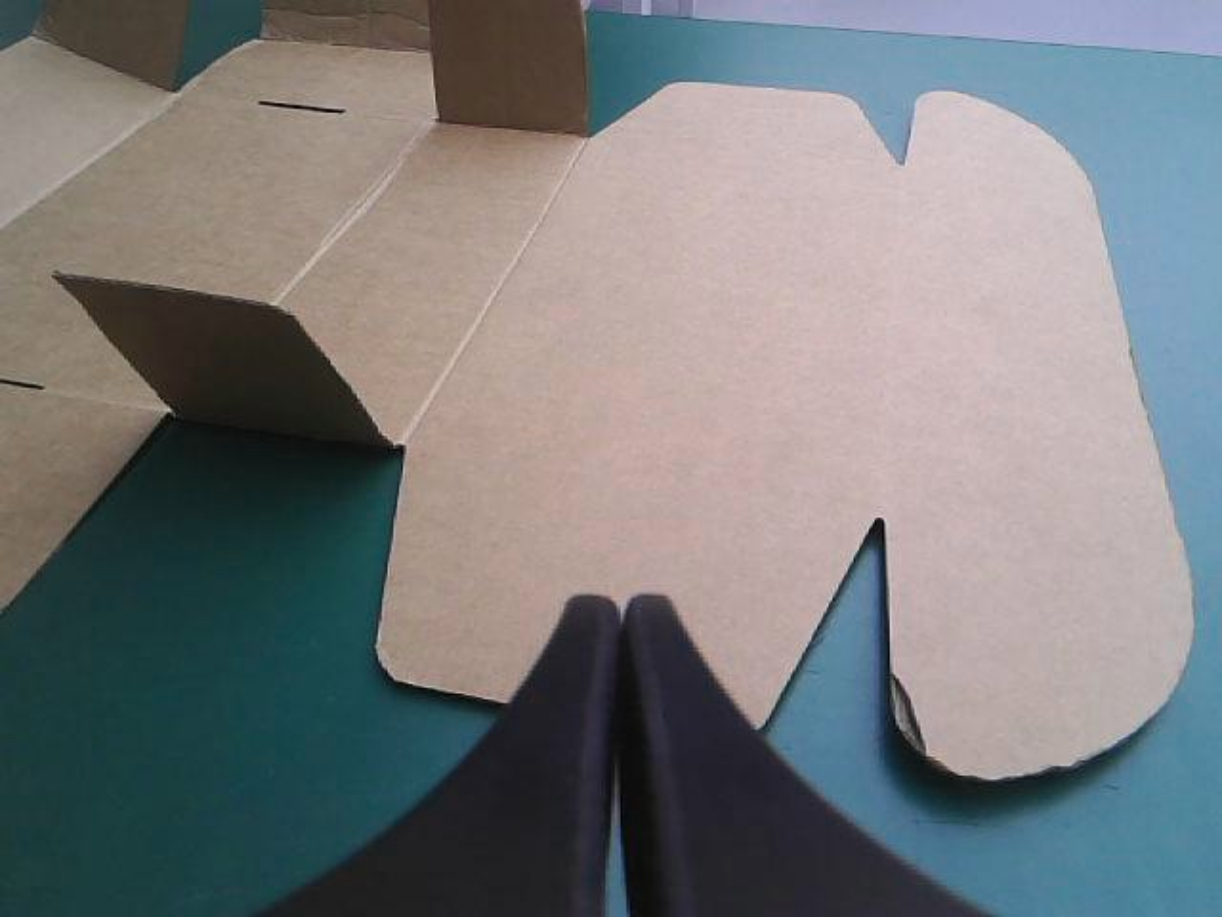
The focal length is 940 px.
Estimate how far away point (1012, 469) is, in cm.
35.1
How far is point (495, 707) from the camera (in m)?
0.28
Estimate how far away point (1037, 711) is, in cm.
27.8
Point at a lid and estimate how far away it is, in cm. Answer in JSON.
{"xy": [764, 363], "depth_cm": 40.8}
